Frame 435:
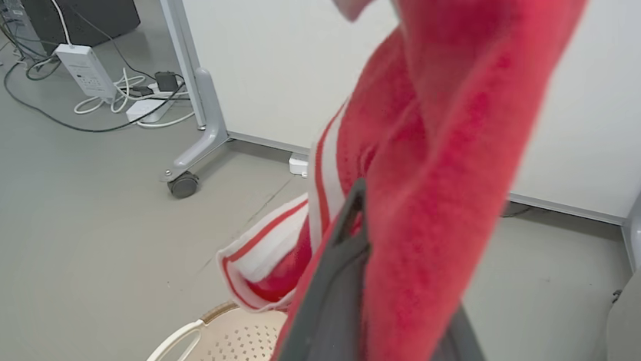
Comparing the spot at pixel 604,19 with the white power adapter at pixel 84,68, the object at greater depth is the white power adapter at pixel 84,68.
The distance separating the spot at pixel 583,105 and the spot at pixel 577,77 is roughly 5.1 centimetres.
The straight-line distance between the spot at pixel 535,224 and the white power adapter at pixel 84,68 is 130.2 centimetres.
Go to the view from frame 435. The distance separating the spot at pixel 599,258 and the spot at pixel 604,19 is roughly 44.9 centimetres.
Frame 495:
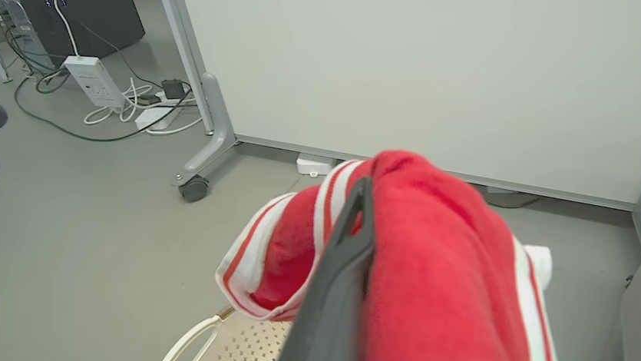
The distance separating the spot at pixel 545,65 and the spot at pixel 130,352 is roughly 81.1 centimetres.
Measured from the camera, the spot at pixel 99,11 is 181.6 centimetres away.
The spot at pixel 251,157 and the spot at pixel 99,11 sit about 132.6 centimetres from each other.
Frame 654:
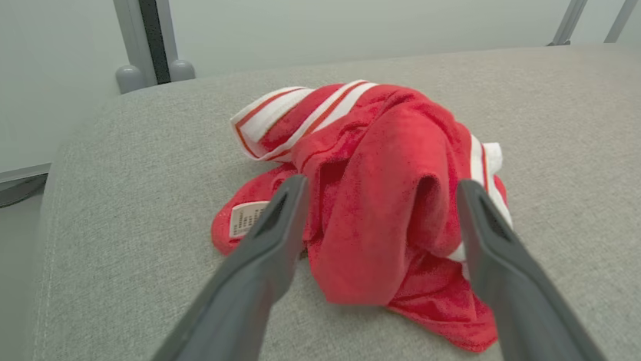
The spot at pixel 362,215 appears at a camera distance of 16.7 centimetres.
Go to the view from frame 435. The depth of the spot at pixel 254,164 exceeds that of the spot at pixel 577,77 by 47.6 centimetres.
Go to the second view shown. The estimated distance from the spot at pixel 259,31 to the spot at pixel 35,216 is 69.1 centimetres.
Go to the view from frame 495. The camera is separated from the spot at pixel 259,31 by 77.5 centimetres.
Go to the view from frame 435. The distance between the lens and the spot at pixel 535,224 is 73.4 centimetres.
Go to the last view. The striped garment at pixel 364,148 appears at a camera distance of 16.6 centimetres.
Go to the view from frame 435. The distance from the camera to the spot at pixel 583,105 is 54.1 centimetres.
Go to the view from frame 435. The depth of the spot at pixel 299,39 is 73.0 centimetres.
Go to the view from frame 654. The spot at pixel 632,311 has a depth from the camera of 21.1 centimetres.
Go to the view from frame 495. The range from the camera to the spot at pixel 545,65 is 54.9 centimetres.
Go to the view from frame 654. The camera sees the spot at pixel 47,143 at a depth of 69.5 centimetres.
